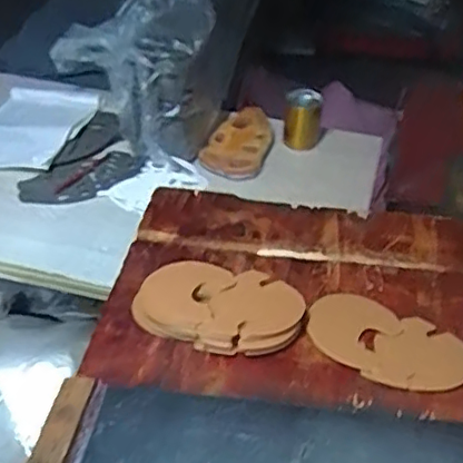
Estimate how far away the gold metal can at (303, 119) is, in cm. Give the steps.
Endpoints: (305, 88), (300, 150)
True span: about 12.2 cm
Span in the image = sqrt((305 - 300)^2 + (150 - 88)^2) = 62 px
Focal length: about 650 px
Depth = focal length * true span / span in the image = 650 * 12.2 / 62 = 127.9 cm
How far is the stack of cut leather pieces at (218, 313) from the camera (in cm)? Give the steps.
Endpoints: (133, 299), (301, 326)
True span: about 19.1 cm
Span in the image = sqrt((301 - 133)^2 + (326 - 299)^2) = 170 px
Depth = focal length * true span / span in the image = 650 * 19.1 / 170 = 73.0 cm
